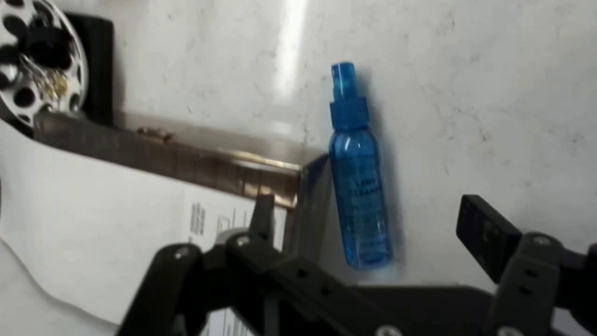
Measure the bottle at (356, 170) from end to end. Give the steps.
Real size ~ 13.1 cm
Opposite edges: (342, 62), (369, 268)
Size in pixels = sqrt((369 - 342)**2 + (268 - 62)**2) = 208 px
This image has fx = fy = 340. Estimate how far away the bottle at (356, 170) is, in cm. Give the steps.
Distance from the camera = focal length * real size / size in pixels = 340 * 13.1 / 208 = 21.4 cm
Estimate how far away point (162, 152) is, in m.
0.197
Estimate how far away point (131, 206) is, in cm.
21.0
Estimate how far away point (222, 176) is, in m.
0.186
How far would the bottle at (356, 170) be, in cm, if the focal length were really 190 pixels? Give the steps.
Distance from the camera = focal length * real size / size in pixels = 190 * 13.1 / 208 = 12.0 cm
